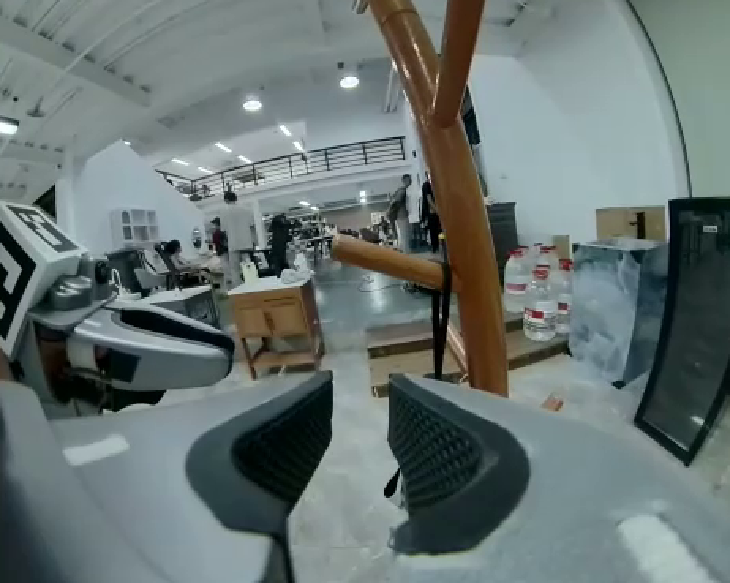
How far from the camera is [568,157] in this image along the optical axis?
1.44 m

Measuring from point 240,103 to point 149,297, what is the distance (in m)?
5.31

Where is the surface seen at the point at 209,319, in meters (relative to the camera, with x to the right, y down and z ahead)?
(-1.463, 0.298, 2.035)

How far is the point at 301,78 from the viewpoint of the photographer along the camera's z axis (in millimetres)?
4179

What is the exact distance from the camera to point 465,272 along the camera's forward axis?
155 mm

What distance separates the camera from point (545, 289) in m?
1.44

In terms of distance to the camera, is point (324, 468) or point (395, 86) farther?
point (395, 86)

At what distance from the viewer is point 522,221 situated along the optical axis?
2305 mm

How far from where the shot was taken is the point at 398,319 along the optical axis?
2.08 meters

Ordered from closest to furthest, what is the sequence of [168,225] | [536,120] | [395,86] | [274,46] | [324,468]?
[324,468] < [274,46] < [536,120] < [168,225] < [395,86]

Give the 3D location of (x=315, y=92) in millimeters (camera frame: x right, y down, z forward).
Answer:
(-1202, -4777, 4555)

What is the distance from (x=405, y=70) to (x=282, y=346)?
2153 mm

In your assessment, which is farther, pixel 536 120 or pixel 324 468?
pixel 536 120

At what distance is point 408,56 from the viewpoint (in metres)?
0.12

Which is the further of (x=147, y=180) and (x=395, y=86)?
(x=395, y=86)

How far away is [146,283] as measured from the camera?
7.507ft

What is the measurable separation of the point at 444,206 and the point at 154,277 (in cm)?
344.3

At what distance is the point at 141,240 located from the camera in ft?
10.96

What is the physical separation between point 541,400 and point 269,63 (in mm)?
3034

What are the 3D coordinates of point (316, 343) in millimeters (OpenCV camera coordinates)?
(-385, 424, 1906)

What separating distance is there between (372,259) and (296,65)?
2.36 metres

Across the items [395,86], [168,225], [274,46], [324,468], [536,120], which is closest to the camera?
[324,468]

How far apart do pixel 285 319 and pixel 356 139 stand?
5.60 metres
